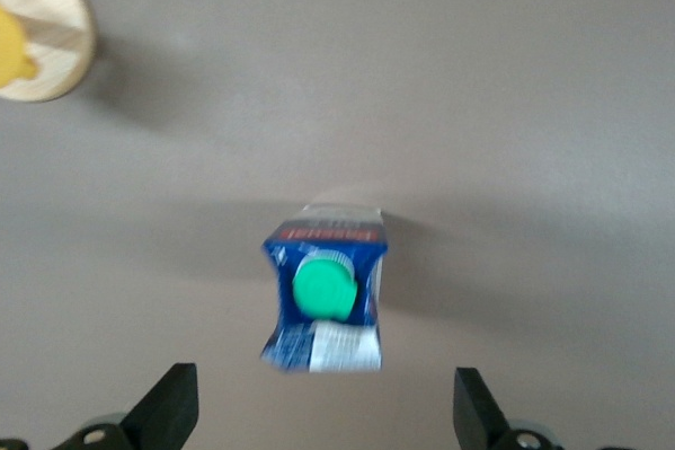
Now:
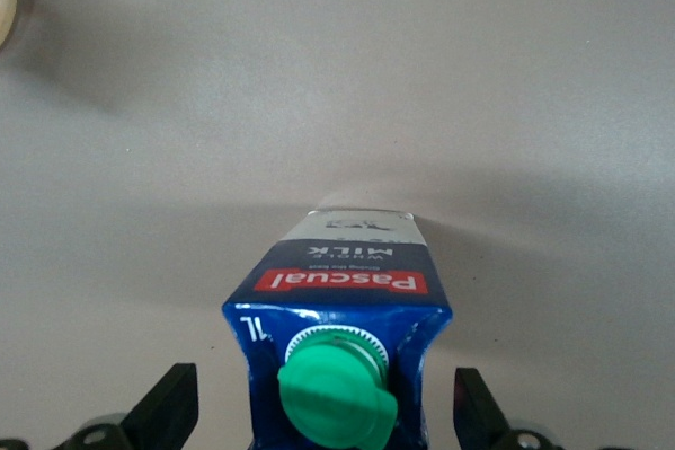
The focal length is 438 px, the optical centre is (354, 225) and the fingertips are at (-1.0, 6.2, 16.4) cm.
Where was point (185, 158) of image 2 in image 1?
[212, 166]
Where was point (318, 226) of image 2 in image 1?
[312, 212]
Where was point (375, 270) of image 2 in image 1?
[348, 229]
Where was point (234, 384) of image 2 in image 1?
[243, 342]
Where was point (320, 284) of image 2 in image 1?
[316, 236]
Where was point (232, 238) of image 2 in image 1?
[246, 226]
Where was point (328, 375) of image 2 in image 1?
[320, 277]
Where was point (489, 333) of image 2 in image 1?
[437, 300]
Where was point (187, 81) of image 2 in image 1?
[216, 110]
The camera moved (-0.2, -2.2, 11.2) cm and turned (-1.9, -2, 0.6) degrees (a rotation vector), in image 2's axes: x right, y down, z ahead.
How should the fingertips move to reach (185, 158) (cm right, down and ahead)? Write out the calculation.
Match in image 1: (212, 166)
Lens distortion: small
Corrected for the turn = (212, 166) rotated by (1.9, 2, -0.6) degrees = (227, 153)
Shift in x = 227 − 185 = 42 px
Pixels from centre = 227 − 354 = -127 px
Depth = (focal length × move right − pixels from centre × move ahead) ÷ shift = (438 × (-0.2) − (-127) × 11.2) ÷ 42 = (-87.6 − (-1422.4)) ÷ 42 = 1334.8 ÷ 42 = 31.8 cm
Right of the camera = (x − centre x) × depth ÷ focal length = (185 − 354) × 31.8 ÷ 438 = -12.3 cm
Down from the camera = (y − centre y) × depth ÷ focal length = (158 − 225) × 31.8 ÷ 438 = -4.9 cm
Offset = (right, down, depth) − fingertips = (-12.3, -4.9, 31.8) − (-1.0, 6.2, 16.4) = (-11.3, -11.1, 15.4) cm
Between the fingers? no
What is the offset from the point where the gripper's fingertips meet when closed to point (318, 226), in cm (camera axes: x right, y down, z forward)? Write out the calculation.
Match in image 1: (312, 212)
Lens distortion: small
Corrected for the turn = (312, 212) rotated by (1.9, 2, -0.6) degrees = (327, 198)
Shift in y = 198 − 226 = -28 px
Pixels from centre = 198 − 225 = -27 px
Depth = (focal length × move down − pixels from centre × move ahead) ÷ shift = (438 × (-2.2) − (-27) × 11.2) ÷ (-28) = (-963.6 − (-302.4)) ÷ (-28) = -661.2 ÷ (-28) = 23.6 cm
Right of the camera = (x − centre x) × depth ÷ focal length = (318 − 354) × 23.6 ÷ 438 = -1.9 cm
Down from the camera = (y − centre y) × depth ÷ focal length = (226 − 225) × 23.6 ÷ 438 = 0.1 cm
Offset = (right, down, depth) − fingertips = (-1.9, 0.1, 23.6) − (-1.0, 6.2, 16.4) = (-0.9, -6.1, 7.2) cm
Between the fingers? no
